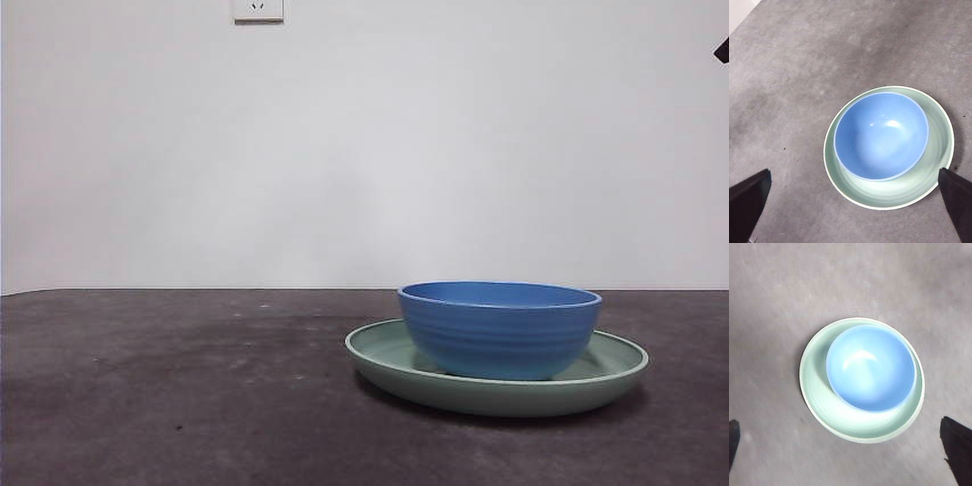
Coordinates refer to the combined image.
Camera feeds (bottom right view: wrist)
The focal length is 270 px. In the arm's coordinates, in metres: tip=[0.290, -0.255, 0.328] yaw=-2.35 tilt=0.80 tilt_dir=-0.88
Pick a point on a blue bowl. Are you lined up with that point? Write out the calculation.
Blue bowl: pixel (871, 367)
Spot straight below the gripper: (822, 468)
Gap right in the image ≈ 0.078 m
Gap up in the image ≈ 0.159 m
Image right, in the arm's axes = (cos(yaw), sin(yaw)) = (cos(-2.35), sin(-2.35)) = (-0.703, -0.711)
Image up, in the arm's axes = (-sin(yaw), cos(yaw)) = (0.711, -0.703)
Move = gap right × image right + gap up × image up = 0.078 × (-0.703, -0.711) + 0.159 × (0.711, -0.703) = (0.058, -0.167) m
New position = tip + move = (0.290, -0.255) + (0.058, -0.167) = (0.348, -0.422) m
Distance to move = √(0.058² + (-0.167)²) = 0.177 m
Lined up (within 0.02 m)? 0.177 ≥ 0.02, so no
